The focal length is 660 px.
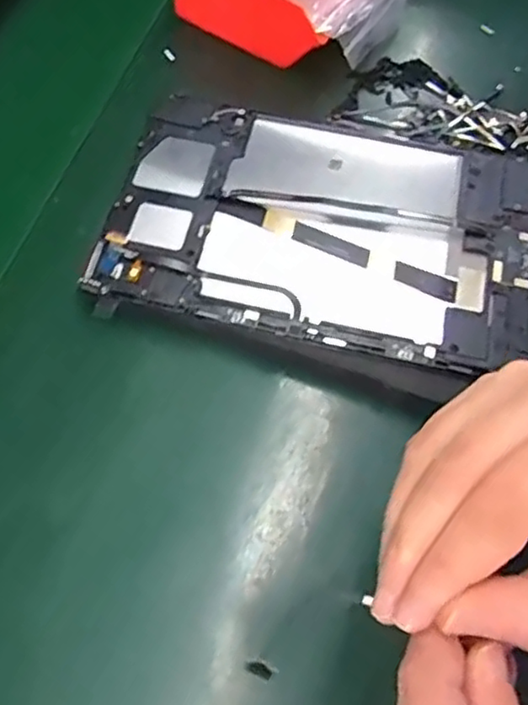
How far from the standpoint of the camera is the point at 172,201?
1.265 ft

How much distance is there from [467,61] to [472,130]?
62mm

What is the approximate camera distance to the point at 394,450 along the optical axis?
361 mm

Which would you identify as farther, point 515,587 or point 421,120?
point 421,120

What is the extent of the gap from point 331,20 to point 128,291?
8.66 inches

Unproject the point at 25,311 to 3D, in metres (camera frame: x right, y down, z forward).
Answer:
(-0.146, -0.027, 0.401)

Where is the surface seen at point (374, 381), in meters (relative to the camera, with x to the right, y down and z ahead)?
(0.058, 0.014, 0.349)

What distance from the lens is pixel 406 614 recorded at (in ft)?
0.625

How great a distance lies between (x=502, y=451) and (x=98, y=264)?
9.82 inches

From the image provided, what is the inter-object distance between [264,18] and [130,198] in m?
0.154

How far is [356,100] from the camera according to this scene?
446 millimetres

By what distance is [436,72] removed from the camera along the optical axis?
17.88 inches

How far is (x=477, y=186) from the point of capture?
38.9 centimetres

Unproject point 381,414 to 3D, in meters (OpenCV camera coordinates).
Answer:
(0.063, 0.032, 0.361)

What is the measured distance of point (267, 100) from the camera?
46.4cm

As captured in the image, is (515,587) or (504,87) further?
(504,87)

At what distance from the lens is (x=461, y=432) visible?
0.662 feet

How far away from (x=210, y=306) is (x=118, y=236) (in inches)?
2.70

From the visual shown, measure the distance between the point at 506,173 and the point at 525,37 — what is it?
15.6 cm

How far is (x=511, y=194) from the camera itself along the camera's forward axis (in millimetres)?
387
